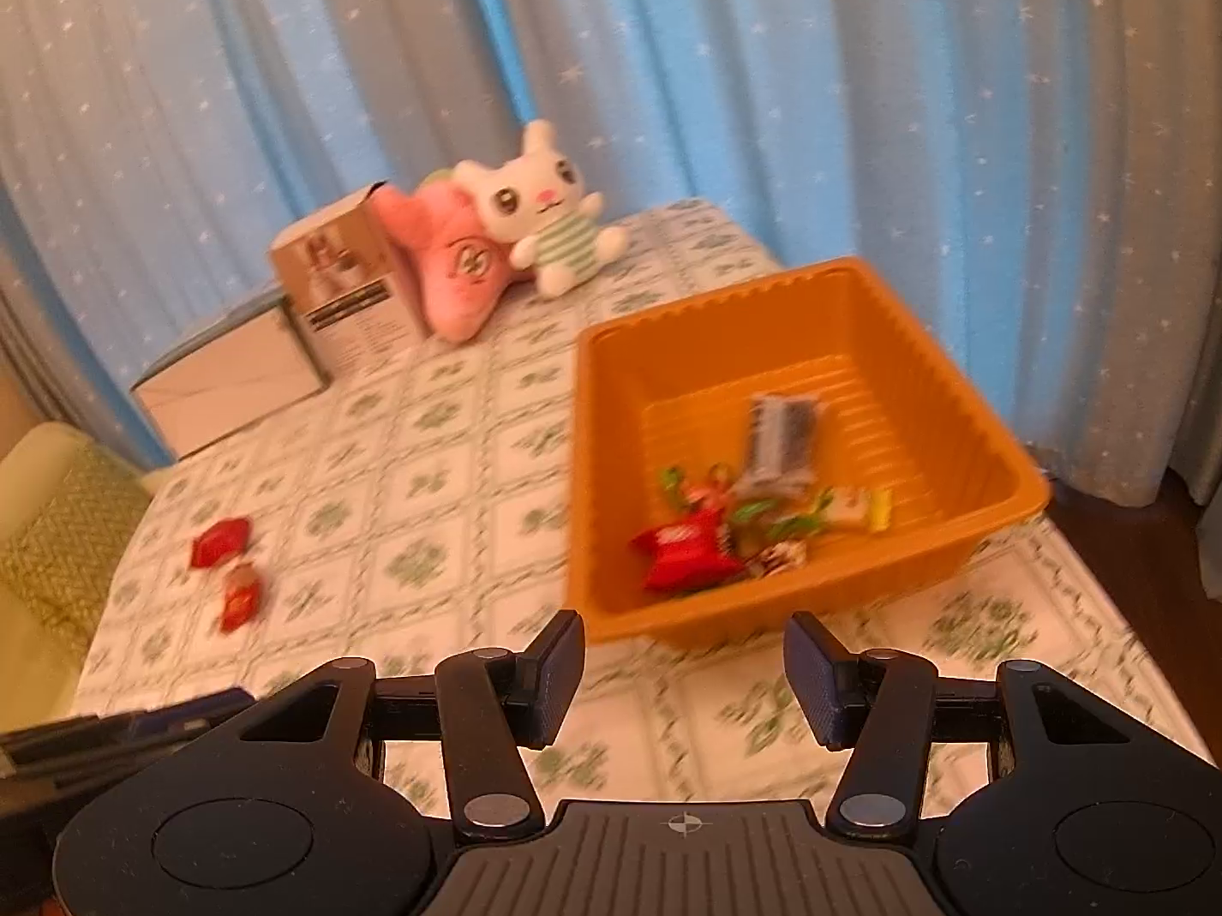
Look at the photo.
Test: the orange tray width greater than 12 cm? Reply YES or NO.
YES

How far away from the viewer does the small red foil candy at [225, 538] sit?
47.3 cm

